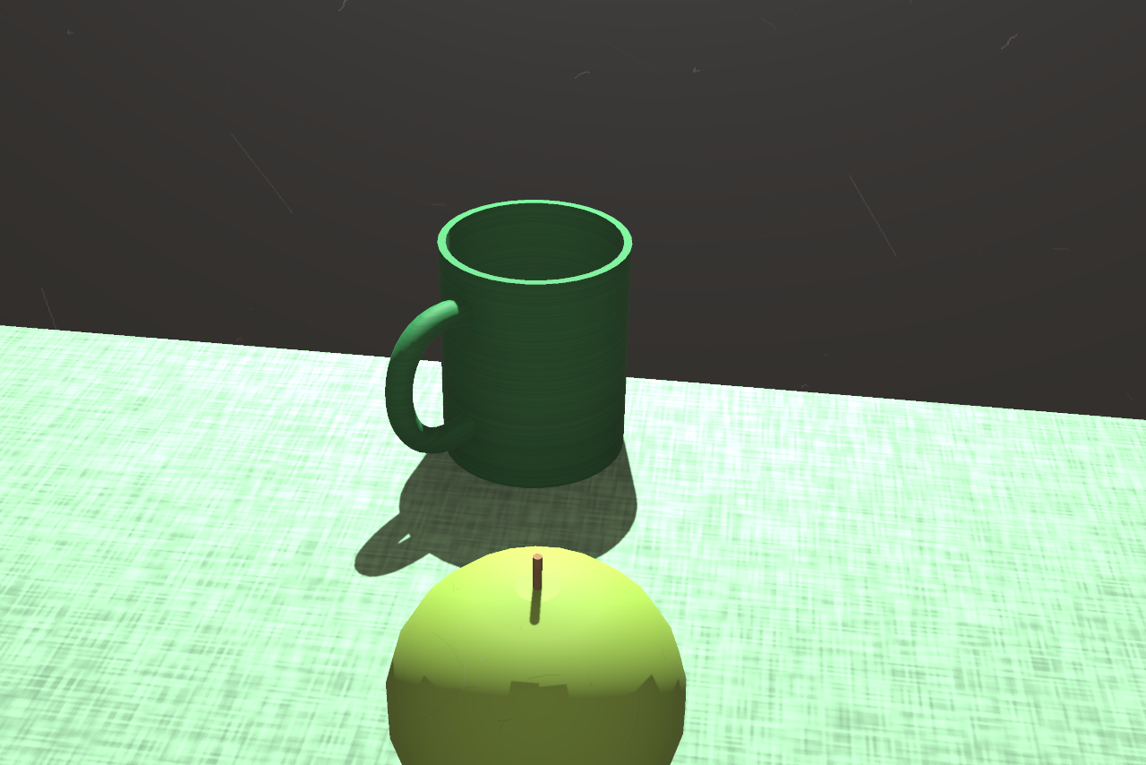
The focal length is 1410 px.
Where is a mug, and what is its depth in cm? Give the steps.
Location: (524, 344)
Opposite edges: (501, 484), (514, 201)
Apparent size = √((514 − 501)² + (484 − 201)²) = 283 px
True size ≈ 11.0 cm
Distance = focal length × true size / apparent size = 1410 × 11.0 / 283 = 54.8 cm
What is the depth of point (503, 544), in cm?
50.6
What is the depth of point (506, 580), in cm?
37.1
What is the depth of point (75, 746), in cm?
41.9
